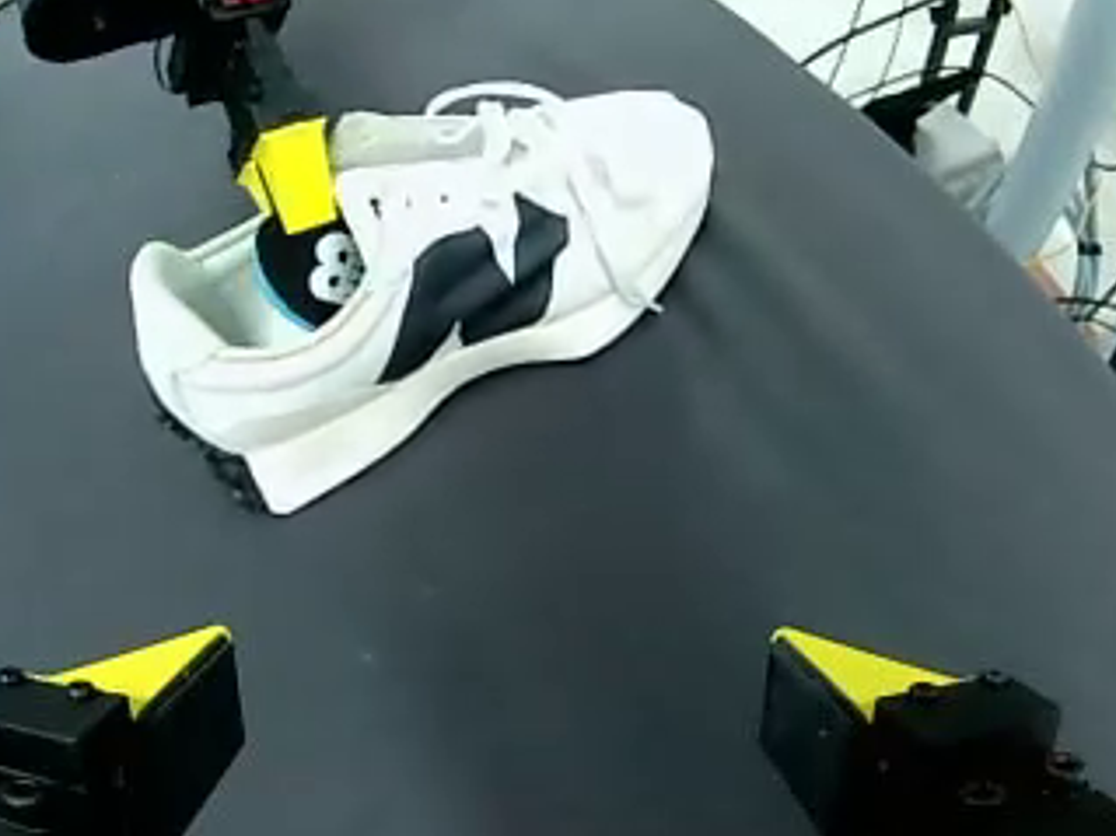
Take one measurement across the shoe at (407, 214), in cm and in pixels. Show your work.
Physical span ~ 12.2 cm
Endpoints: (357, 118), (490, 372)
Span in the image = sqrt((490 - 357)**2 + (372 - 118)**2) = 287 px
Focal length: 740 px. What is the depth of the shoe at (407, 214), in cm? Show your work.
Distance = focal length * physical span / span in the image = 740 * 12.2 / 287 = 31.5 cm
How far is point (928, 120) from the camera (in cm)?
102.0
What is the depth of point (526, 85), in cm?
45.3
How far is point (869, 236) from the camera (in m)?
0.36
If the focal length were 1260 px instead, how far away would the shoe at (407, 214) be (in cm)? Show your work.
Distance = focal length * physical span / span in the image = 1260 * 12.2 / 287 = 53.6 cm
